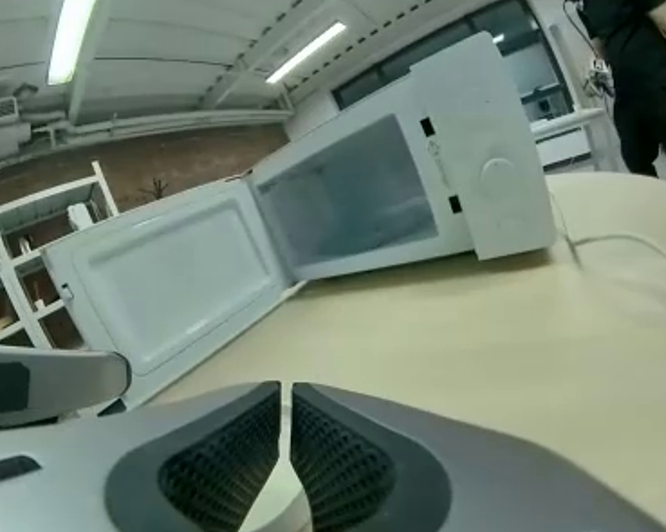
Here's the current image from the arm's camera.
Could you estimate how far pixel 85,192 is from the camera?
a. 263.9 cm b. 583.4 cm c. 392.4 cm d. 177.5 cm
d
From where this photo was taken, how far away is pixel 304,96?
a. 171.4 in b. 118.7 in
a
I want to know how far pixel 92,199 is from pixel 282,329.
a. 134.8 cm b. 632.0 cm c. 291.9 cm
c
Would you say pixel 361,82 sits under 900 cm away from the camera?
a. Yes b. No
a
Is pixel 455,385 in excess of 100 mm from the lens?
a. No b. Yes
b
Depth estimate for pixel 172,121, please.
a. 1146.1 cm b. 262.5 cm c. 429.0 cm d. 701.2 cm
b
